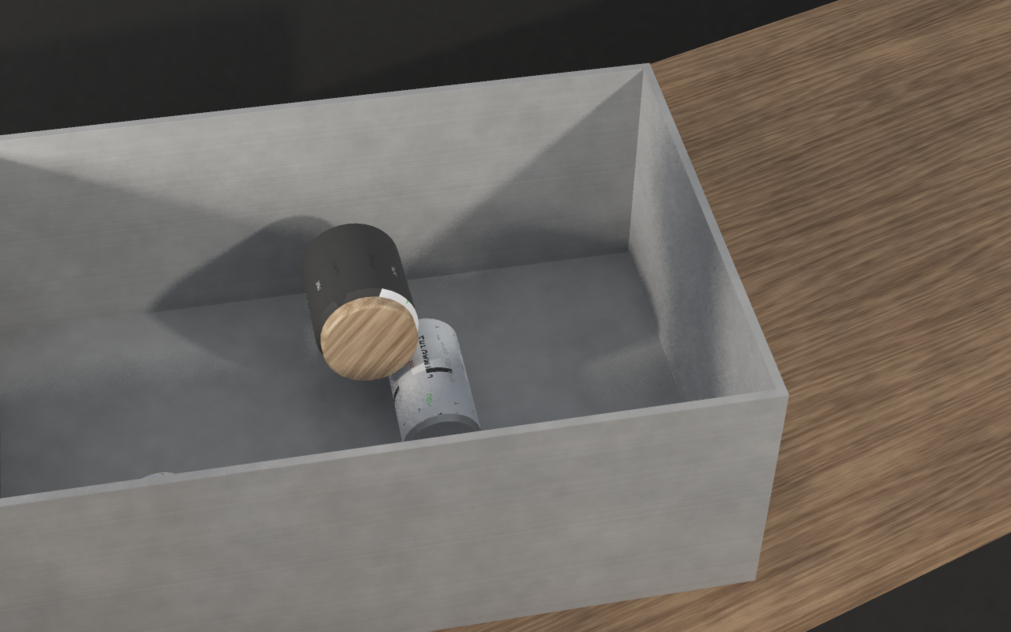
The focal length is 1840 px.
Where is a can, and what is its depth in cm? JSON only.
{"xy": [434, 387], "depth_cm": 153.6}
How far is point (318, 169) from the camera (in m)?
1.61
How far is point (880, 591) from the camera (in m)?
1.51
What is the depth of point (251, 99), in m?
2.15
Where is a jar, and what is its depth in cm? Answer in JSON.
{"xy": [359, 302], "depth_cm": 150.7}
